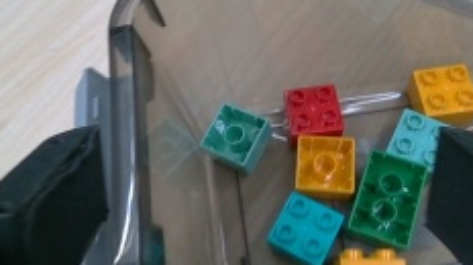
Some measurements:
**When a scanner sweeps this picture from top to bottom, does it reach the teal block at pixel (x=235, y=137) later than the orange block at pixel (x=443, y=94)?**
yes

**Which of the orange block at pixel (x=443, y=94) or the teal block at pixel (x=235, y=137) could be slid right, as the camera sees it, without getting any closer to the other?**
the orange block

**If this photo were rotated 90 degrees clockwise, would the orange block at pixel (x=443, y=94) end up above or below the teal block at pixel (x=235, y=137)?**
below

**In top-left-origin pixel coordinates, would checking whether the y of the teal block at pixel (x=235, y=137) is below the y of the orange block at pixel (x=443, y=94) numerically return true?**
no

